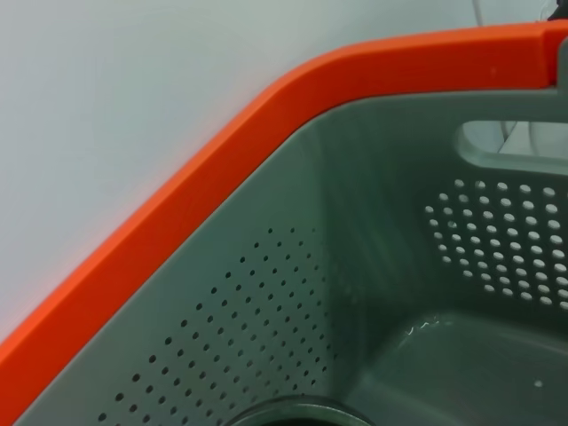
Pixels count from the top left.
Query: i need the depth for the point at 61,60
[A] 87 cm
[B] 33 cm
[C] 53 cm
[D] 20 cm
Result: D
Query: Going by depth from the camera, is the point at 471,248 the nearer one relative to the point at 22,332?
[A] Yes
[B] No
Result: B
Query: the point at 428,259 or the point at 161,387 nearer to camera
[A] the point at 428,259
[B] the point at 161,387
Result: B
